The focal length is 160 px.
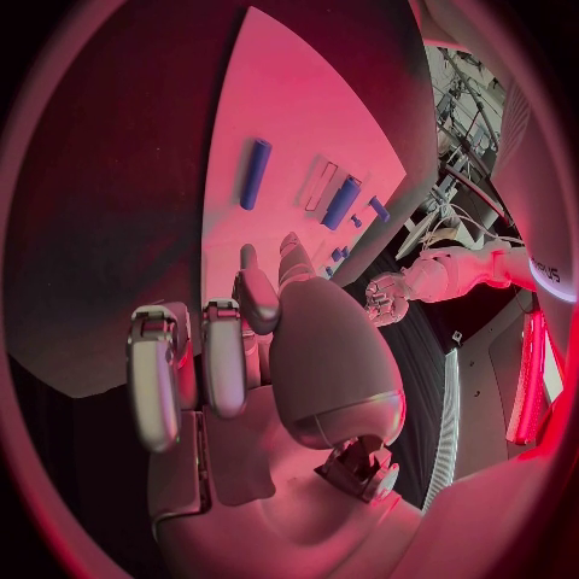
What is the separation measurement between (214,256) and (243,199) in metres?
0.07

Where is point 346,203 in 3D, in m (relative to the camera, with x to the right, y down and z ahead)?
(0.081, -0.088, 0.191)

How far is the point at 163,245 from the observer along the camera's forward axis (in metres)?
0.13

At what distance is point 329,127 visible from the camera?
0.13 m

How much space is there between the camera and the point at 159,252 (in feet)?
0.43

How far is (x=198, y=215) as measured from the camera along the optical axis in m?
0.13

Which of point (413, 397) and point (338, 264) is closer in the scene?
point (338, 264)

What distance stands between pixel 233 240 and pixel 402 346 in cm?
177.6

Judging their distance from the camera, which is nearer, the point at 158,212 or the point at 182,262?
the point at 158,212

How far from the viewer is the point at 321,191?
0.18 m

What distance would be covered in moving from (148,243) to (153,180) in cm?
5.1

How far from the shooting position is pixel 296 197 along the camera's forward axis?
18.3cm

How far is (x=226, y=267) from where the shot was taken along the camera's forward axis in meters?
0.20

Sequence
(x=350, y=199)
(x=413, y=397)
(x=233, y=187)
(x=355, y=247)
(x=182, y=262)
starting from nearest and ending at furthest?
(x=233, y=187) < (x=182, y=262) < (x=350, y=199) < (x=355, y=247) < (x=413, y=397)

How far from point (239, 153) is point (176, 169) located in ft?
0.17

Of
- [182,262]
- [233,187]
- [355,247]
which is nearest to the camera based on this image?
[233,187]

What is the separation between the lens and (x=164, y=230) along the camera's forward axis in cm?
12.0

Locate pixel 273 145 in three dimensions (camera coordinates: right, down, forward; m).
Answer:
(-0.010, -0.100, 0.121)

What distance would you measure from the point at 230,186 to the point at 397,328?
1.80m

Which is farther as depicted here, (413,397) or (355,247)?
(413,397)

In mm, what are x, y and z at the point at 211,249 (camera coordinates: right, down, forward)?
(-82, -35, 168)

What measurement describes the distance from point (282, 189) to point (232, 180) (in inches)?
2.35

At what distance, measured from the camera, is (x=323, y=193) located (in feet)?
0.60
